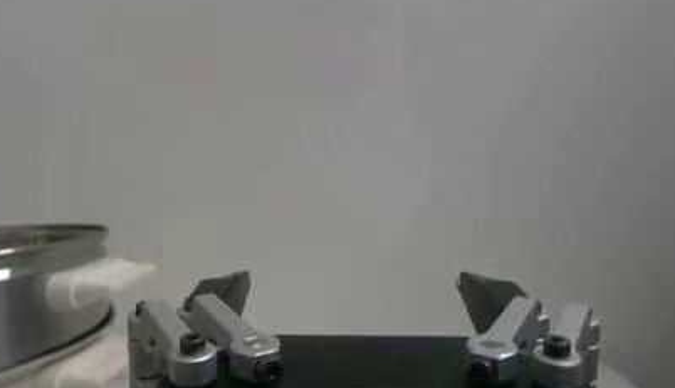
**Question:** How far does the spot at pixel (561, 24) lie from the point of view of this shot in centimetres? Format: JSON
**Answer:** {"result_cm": 68.2}

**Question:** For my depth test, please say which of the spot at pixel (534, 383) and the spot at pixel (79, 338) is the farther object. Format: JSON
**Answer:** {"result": "spot at pixel (79, 338)"}

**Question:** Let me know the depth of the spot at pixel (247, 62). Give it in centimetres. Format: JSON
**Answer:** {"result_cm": 69.8}

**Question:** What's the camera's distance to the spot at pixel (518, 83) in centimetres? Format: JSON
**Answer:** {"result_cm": 69.0}

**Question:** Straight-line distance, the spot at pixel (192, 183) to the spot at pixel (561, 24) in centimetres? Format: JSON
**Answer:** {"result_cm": 51.4}

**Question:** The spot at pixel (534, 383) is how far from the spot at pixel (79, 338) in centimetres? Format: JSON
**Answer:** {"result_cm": 33.8}

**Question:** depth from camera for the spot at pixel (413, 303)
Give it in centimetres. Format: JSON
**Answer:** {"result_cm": 71.6}

